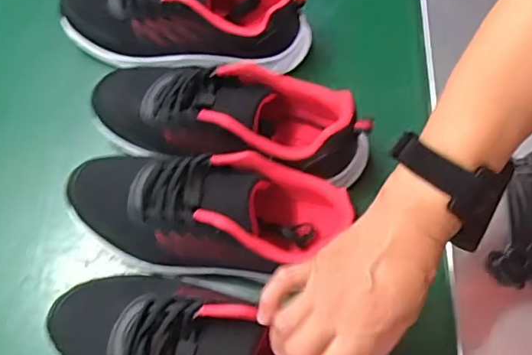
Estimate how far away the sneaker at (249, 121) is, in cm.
48.8
